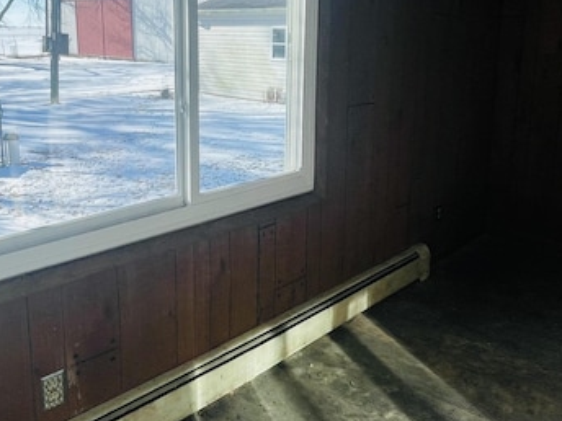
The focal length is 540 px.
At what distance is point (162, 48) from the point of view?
1814 millimetres

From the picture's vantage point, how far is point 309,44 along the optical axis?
2.24m

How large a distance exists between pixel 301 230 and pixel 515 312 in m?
1.26

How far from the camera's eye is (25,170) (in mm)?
1601

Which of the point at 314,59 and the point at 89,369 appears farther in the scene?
the point at 314,59

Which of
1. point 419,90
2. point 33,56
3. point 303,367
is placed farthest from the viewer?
point 419,90

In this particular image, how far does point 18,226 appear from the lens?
1.59 meters

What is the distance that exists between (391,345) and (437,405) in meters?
0.43

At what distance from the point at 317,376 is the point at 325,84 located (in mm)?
1230

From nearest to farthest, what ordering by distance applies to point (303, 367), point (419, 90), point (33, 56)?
point (33, 56) → point (303, 367) → point (419, 90)

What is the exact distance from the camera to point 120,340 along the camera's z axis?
6.15 ft

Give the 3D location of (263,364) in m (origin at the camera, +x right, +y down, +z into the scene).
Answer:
(-0.07, 0.63, 2.35)

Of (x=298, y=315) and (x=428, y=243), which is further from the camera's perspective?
(x=428, y=243)

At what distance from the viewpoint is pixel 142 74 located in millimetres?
1807

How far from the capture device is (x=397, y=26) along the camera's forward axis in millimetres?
2648

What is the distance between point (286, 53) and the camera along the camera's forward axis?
2.24m

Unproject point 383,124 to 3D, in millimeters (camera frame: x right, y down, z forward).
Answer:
(522, -443, 2718)

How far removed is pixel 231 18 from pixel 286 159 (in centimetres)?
66

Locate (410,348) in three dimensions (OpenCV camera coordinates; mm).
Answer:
(586, 606, 2520)

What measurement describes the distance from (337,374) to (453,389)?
461mm

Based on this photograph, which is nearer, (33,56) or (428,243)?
(33,56)

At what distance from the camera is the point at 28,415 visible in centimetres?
171

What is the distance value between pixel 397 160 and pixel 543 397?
4.16 feet
